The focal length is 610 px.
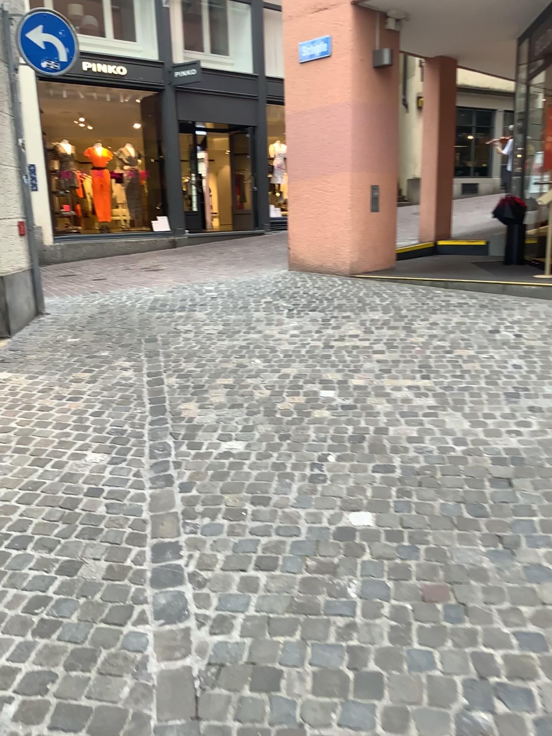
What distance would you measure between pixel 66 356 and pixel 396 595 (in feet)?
10.9

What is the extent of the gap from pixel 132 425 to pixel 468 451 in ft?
5.98

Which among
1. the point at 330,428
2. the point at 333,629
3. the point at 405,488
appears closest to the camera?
the point at 333,629

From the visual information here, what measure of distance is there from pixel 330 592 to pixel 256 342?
291 cm

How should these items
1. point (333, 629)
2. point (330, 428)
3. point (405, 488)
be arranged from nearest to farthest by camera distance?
point (333, 629)
point (405, 488)
point (330, 428)

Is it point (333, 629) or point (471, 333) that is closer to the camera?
point (333, 629)

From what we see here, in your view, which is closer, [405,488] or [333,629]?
[333,629]

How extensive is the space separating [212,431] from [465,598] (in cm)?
171

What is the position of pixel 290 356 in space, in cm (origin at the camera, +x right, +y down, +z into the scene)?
(11, -2, 447)

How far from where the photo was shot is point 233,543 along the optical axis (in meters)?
2.40

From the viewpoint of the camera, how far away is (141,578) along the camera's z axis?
222 cm

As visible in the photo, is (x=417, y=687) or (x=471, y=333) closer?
(x=417, y=687)

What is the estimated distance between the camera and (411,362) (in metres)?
4.22

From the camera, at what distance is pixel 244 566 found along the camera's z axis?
2266 millimetres

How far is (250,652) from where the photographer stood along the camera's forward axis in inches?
73.9

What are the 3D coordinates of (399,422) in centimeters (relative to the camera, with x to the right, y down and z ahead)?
(68, 34, 334)

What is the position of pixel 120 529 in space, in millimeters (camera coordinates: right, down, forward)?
(-632, 693, 2506)

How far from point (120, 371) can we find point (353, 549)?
8.28 feet

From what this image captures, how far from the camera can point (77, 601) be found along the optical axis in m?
2.10

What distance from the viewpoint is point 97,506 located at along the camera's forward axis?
2.67m

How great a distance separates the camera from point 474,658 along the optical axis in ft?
5.88

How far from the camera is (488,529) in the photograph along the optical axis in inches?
93.6

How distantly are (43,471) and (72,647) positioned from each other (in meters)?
1.20
